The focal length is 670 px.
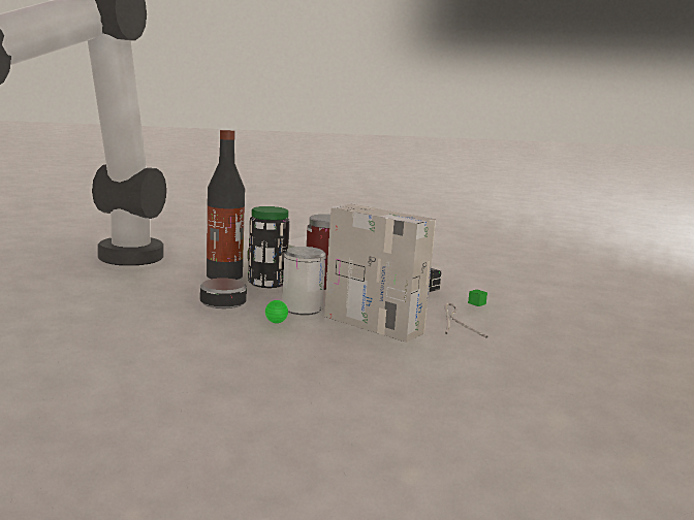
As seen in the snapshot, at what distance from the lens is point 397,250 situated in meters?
1.083

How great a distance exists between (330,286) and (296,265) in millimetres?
70

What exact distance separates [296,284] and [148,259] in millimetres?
434

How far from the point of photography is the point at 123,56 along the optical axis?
1303mm

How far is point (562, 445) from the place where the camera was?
2.666ft

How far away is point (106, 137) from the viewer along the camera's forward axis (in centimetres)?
136.4

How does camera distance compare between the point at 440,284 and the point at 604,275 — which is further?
the point at 604,275

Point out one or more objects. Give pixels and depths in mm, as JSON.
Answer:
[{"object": "ball", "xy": [276, 312], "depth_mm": 1125}, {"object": "jar", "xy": [267, 246], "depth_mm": 1311}, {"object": "box", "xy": [379, 270], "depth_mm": 1109}, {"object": "can", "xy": [223, 293], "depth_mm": 1189}]

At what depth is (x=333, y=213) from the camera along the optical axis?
1145 mm

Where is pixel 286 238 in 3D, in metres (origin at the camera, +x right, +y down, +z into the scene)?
(-0.120, -0.042, 1.332)

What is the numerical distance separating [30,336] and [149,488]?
46.7cm

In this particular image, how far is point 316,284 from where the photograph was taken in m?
1.188

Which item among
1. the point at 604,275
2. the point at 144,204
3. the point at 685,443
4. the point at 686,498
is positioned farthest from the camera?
the point at 604,275

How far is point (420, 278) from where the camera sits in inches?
43.24

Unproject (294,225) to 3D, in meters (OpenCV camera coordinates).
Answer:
(-0.152, -0.101, 1.950)

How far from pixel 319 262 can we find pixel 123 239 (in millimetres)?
510

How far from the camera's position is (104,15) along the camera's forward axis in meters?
1.237

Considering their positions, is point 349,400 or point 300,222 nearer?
point 349,400
